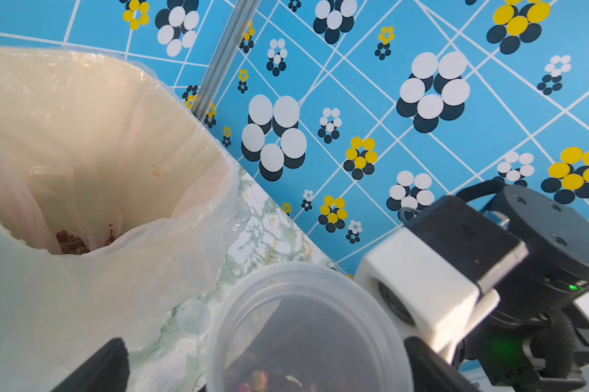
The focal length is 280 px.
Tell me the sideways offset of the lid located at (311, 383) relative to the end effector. 0.6 inches right, more or less.
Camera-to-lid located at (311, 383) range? It's about 3.2 inches away.
